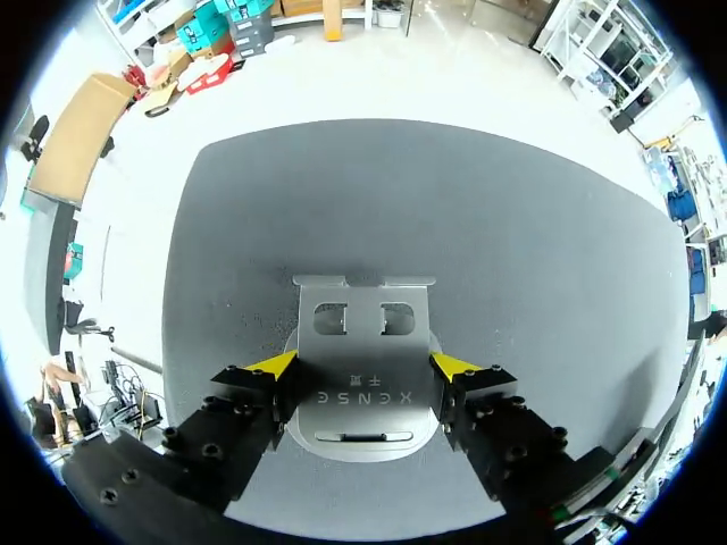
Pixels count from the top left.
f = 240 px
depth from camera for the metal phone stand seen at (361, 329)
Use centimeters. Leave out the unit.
10.2
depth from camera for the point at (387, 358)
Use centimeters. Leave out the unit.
9.7
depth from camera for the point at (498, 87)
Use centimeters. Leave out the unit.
19.5
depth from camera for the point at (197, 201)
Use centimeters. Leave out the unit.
16.0
